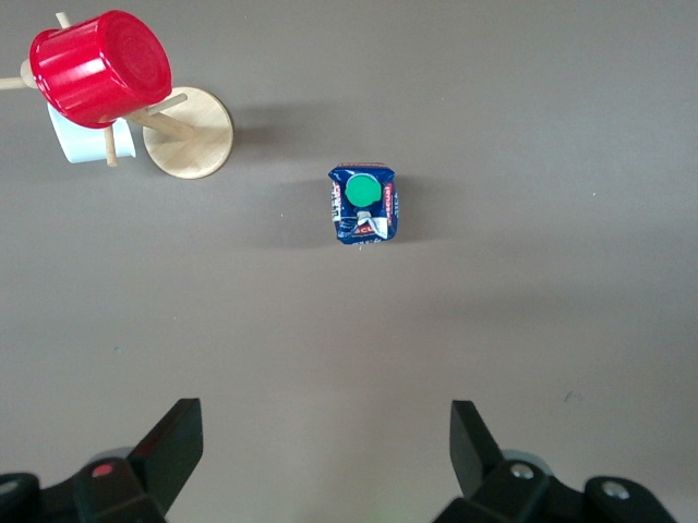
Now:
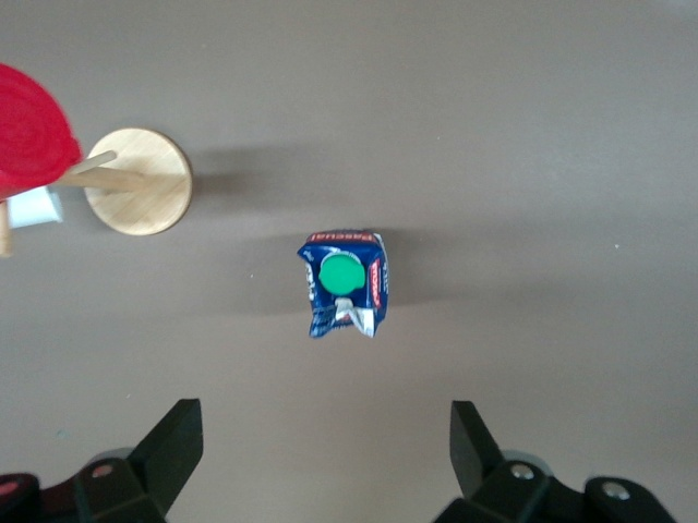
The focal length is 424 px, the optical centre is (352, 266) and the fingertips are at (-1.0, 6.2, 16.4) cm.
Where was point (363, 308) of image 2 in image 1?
[379, 217]
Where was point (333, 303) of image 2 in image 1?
[355, 214]
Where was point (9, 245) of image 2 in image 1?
[114, 158]
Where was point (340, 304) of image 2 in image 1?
[361, 215]
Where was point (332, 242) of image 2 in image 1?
[355, 167]
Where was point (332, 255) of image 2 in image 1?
[355, 176]
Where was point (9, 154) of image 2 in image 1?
[135, 78]
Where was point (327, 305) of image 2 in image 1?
[351, 216]
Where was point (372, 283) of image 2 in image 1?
[386, 204]
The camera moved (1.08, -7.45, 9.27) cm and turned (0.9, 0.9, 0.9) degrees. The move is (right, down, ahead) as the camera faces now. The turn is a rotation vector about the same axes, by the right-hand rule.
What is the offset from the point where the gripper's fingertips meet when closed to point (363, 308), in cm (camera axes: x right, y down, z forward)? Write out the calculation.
Same point in image 1: (379, 217)
Lens distortion: small
Without the rotation = (379, 217) rotated by (-0.9, -0.9, -0.9) degrees = (372, 223)
Shift in y = 223 − 308 = -85 px
Pixels from centre = 223 − 266 = -43 px
Depth = (focal length × move down − pixels from centre × move ahead) / shift = (424 × (-7.45) − (-43) × 9.27) / (-85) = (-3158.8 − (-398.61)) / (-85) = -2760.19 / (-85) = 32.5 cm
Right of the camera = (x − centre x) × depth / focal length = (363 − 352) × 32.5 / 424 = 0.8 cm
Down from the camera = (y − centre y) × depth / focal length = (308 − 266) × 32.5 / 424 = 3.2 cm
Offset = (right, down, depth) − fingertips = (0.8, 3.2, 32.5) − (-1.0, 6.2, 16.4) = (1.8, -3.0, 16.1) cm
Between the fingers? no
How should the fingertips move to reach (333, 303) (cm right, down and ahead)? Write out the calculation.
Same point in image 1: (355, 214)
Lens distortion: small
Without the rotation = (355, 214) rotated by (-0.9, -0.9, -0.9) degrees = (348, 221)
Shift in y = 221 − 303 = -82 px
Pixels from centre = 221 − 266 = -45 px
Depth = (focal length × move down − pixels from centre × move ahead) / shift = (424 × (-7.45) − (-45) × 9.27) / (-82) = (-3158.8 − (-417.15)) / (-82) = -2741.65 / (-82) = 33.4 cm
Right of the camera = (x − centre x) × depth / focal length = (333 − 352) × 33.4 / 424 = -1.5 cm
Down from the camera = (y − centre y) × depth / focal length = (303 − 266) × 33.4 / 424 = 2.9 cm
Offset = (right, down, depth) − fingertips = (-1.5, 2.9, 33.4) − (-1.0, 6.2, 16.4) = (-0.5, -3.3, 17.0) cm
Between the fingers? no
